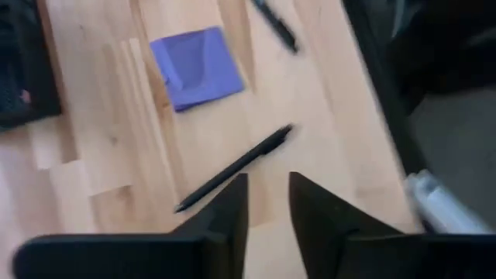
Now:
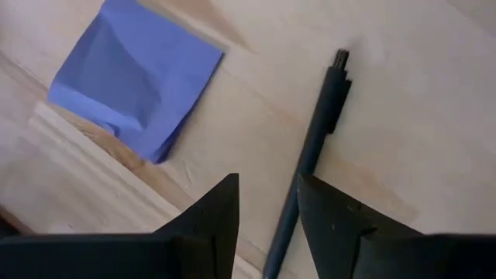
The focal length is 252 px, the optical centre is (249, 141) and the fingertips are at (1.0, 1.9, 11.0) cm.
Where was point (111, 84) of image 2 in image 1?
[184, 61]
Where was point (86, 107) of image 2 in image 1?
[164, 61]
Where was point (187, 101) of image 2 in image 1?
[212, 95]
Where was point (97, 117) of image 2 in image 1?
[165, 69]
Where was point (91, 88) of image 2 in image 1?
[173, 55]
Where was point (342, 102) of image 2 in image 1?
[275, 146]
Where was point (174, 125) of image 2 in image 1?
[200, 99]
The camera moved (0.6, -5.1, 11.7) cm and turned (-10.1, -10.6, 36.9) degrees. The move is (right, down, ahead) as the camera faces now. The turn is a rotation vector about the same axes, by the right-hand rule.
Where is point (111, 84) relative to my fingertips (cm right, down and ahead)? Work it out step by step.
Same point in image 1: (184, 61)
Lens distortion: small
Corrected for the turn = (184, 61) rotated by (10.1, 10.6, -36.9) degrees = (178, 60)
Disparity in x = 178 − 111 = 67 px
Pixels from centre = 178 − 249 = -71 px
Depth = (focal length × move right − pixels from centre × move ahead) ÷ disparity = (252 × 0.6 − (-71) × 11.7) ÷ 67 = (151.2 − (-830.7)) ÷ 67 = 981.9 ÷ 67 = 14.7 cm
Right of the camera ≈ -8.2 cm
Down from the camera ≈ -3.4 cm
From the fingertips = (right, down, depth) − fingertips = (-8.2, -3.4, 14.7) − (1.0, 1.9, 11.0) = (-9.2, -5.3, 3.7) cm
Between the fingers? no
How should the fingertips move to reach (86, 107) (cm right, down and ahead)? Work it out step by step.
Same point in image 1: (164, 61)
Lens distortion: small
Corrected for the turn = (164, 61) rotated by (10.1, 10.6, -36.9) degrees = (164, 73)
Disparity in x = 164 − 86 = 78 px
Pixels from centre = 164 − 249 = -85 px
Depth = (focal length × move right − pixels from centre × move ahead) ÷ disparity = (252 × 0.6 − (-85) × 11.7) ÷ 78 = (151.2 − (-994.5)) ÷ 78 = 1145.7 ÷ 78 = 14.7 cm
Right of the camera ≈ -9.7 cm
Down from the camera ≈ -2.0 cm
From the fingertips = (right, down, depth) − fingertips = (-9.7, -2.0, 14.7) − (1.0, 1.9, 11.0) = (-10.7, -3.9, 3.7) cm
Between the fingers? no
